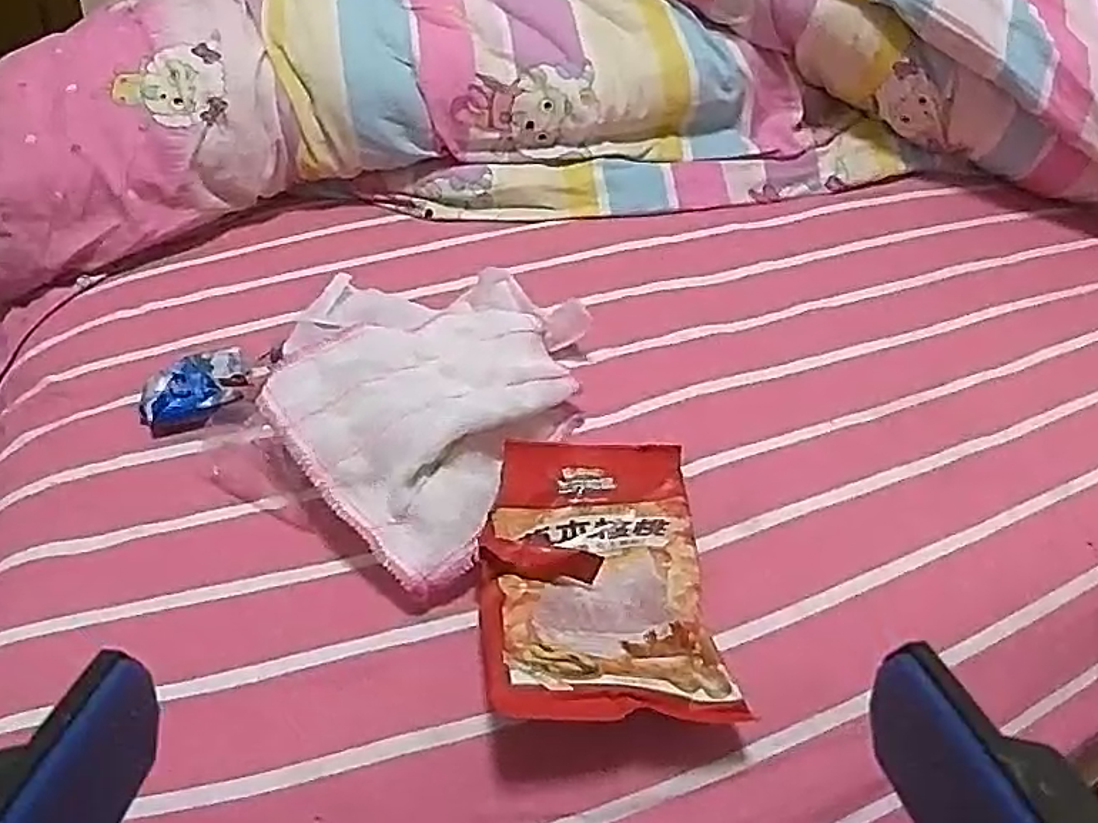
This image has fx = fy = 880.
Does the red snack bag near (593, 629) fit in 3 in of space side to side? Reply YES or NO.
NO
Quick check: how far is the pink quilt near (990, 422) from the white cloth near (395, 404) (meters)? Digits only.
0.429
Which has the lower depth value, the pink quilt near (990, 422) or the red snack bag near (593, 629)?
red snack bag
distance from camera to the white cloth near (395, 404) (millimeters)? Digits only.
534
